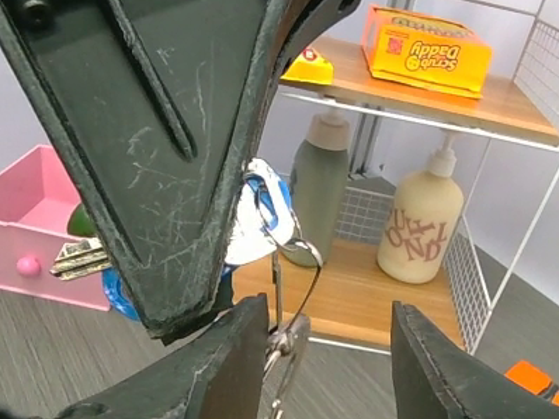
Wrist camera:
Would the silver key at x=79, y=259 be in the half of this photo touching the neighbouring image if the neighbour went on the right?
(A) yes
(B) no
B

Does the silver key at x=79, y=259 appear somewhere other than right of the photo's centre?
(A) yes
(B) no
A

